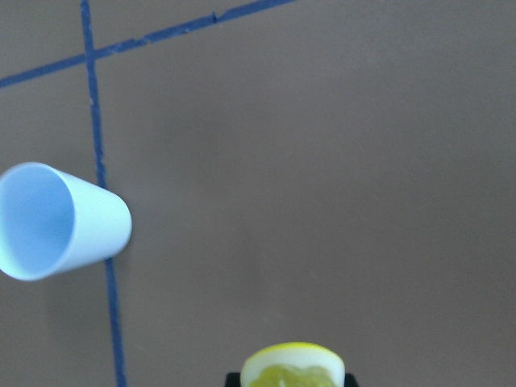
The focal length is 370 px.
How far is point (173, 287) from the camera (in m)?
0.31
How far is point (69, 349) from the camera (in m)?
0.33
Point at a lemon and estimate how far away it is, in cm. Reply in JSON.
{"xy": [289, 364], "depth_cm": 12.9}
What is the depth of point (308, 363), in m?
0.13
